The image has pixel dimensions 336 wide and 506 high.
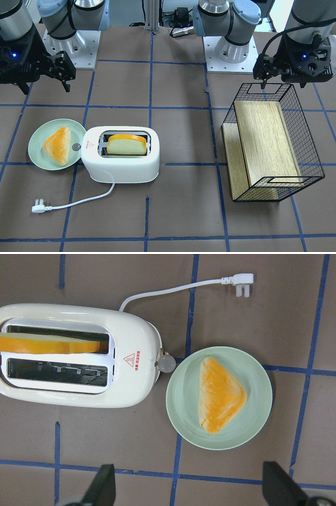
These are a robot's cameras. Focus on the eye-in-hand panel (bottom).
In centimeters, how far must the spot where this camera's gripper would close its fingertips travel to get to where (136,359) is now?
18.0

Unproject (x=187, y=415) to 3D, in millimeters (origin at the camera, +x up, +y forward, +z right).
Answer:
(-73, 480, 33)

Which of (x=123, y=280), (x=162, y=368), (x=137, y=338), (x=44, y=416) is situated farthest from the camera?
(x=44, y=416)

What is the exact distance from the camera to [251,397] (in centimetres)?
47.3

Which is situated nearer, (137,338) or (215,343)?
(137,338)

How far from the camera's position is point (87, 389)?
1.049ft

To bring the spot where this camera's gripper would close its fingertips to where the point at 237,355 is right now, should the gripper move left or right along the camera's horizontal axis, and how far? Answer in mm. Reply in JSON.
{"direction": "right", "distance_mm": 112}

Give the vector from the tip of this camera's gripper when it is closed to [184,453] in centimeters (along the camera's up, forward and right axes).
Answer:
(-9.5, 34.0, 1.8)

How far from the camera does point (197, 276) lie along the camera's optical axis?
1.470ft

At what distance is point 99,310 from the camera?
12.05 inches

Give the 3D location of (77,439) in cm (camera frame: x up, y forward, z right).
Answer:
(-12.5, 49.6, -19.2)

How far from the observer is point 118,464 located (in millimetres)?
504

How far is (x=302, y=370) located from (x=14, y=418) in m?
0.58

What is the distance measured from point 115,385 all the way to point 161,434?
21.2cm

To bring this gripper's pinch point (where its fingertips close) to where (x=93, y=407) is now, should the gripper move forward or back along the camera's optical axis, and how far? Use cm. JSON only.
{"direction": "forward", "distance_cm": 16.5}

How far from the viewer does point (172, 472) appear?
50.6 cm

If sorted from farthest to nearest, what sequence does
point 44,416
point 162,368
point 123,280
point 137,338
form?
point 44,416 → point 123,280 → point 162,368 → point 137,338

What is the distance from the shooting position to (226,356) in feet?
1.50

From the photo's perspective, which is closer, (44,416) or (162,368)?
(162,368)

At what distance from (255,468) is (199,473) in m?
0.12

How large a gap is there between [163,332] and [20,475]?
0.43 meters

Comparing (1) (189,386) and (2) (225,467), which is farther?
(2) (225,467)

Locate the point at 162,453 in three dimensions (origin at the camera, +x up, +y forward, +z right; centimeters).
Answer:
(-15.4, 50.0, -1.9)

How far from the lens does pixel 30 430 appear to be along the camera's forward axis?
0.49 meters

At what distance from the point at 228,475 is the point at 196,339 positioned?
0.29 metres

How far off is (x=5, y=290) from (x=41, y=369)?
0.20 m

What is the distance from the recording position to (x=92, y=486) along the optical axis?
11.8 cm
